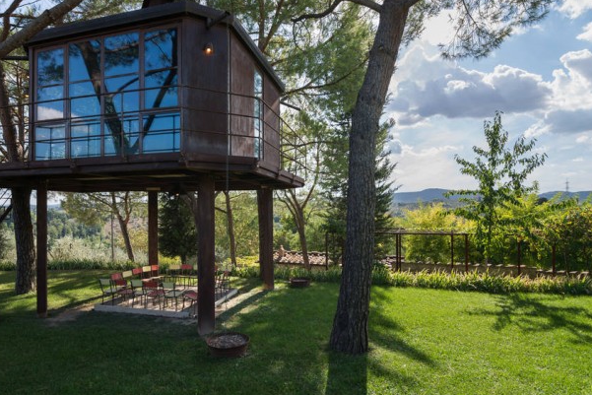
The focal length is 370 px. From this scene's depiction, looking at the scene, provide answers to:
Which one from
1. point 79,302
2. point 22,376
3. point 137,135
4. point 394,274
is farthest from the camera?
point 394,274

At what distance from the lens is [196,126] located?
7.70 meters

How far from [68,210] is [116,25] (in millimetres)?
17447

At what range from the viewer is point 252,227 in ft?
108

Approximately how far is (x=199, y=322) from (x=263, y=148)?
473 centimetres

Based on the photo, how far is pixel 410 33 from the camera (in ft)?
35.6

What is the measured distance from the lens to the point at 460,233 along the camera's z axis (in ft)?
43.3

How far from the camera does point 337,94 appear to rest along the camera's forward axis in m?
14.6

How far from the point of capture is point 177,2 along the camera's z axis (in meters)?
7.43

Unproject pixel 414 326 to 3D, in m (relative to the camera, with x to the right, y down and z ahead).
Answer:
(2.57, 2.83, 8.32)

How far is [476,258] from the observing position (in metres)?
16.7

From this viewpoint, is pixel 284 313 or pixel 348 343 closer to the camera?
pixel 348 343

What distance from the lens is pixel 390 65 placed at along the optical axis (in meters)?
6.92

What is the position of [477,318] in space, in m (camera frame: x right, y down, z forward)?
(4.21, 2.83, 8.98)

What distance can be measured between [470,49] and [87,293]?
522 inches

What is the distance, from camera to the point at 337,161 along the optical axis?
1650 centimetres

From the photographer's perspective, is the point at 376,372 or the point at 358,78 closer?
the point at 376,372

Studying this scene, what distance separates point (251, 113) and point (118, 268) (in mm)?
10727

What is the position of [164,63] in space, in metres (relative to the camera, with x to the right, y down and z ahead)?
(-2.86, -2.92, 7.86)

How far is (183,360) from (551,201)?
1386 centimetres

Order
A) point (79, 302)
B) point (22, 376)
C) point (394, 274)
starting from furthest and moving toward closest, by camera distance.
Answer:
point (394, 274) → point (79, 302) → point (22, 376)

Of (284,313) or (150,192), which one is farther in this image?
(150,192)

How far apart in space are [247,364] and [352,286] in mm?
2209
